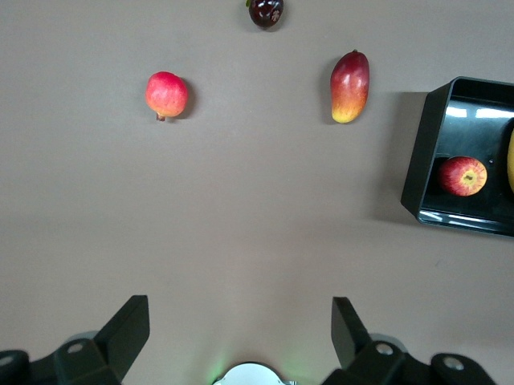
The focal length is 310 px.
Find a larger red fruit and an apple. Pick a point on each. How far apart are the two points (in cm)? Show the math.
Larger red fruit: pixel (166, 90), depth ≈ 54.3 cm
Apple: pixel (461, 174), depth ≈ 54.2 cm
Offset in the image plane ≈ 53.8 cm
Depth offset = 54.3 - 54.2 = 0.1 cm
Straight-line distance = √(offset in the image plane² + depth offset²) = √(53.8² + 0.1²) = 53.8 cm
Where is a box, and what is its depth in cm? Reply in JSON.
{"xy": [467, 120], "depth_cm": 58.7}
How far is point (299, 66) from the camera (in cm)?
58.5
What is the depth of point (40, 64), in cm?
61.6
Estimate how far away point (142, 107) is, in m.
0.620
